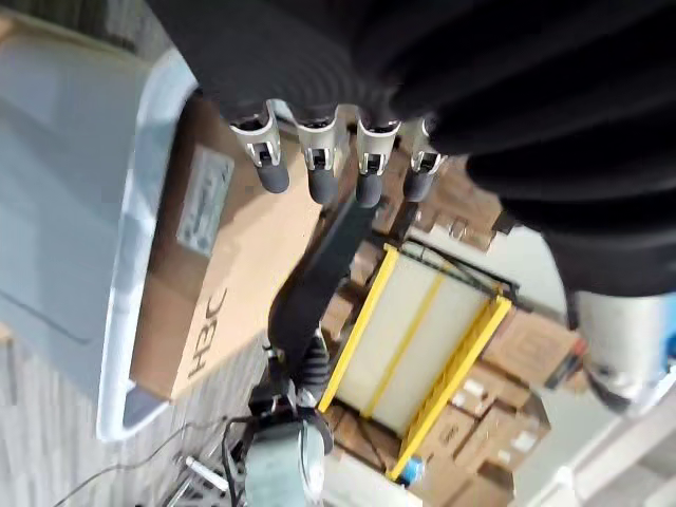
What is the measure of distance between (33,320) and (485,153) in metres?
0.62

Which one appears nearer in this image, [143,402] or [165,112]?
[165,112]

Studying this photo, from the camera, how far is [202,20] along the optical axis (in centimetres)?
6.1

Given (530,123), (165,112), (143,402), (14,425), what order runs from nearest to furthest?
(530,123)
(165,112)
(143,402)
(14,425)

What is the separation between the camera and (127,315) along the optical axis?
377mm

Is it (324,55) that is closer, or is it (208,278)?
(324,55)

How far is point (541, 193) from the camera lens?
72mm

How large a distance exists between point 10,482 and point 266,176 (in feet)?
4.16

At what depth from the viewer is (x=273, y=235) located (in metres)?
0.43

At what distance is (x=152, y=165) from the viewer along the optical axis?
0.30m

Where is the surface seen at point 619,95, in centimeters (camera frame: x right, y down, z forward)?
(3.8, -2.4, 4.5)

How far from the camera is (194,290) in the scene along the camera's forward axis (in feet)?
1.23

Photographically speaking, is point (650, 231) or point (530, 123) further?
point (650, 231)

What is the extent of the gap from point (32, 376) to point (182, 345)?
2.346 ft

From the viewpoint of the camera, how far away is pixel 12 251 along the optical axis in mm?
441

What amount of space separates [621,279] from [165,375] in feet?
1.55

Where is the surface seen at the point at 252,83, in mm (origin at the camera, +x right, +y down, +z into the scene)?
(-24, -49, 86)

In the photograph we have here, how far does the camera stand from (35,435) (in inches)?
34.58

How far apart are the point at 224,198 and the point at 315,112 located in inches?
10.23

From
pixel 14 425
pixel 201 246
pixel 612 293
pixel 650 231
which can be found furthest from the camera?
pixel 14 425

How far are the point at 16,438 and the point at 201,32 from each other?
1209mm

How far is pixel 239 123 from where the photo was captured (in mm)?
110

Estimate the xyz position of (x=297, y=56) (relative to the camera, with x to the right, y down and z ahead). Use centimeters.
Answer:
(-1.0, -4.6, 7.0)
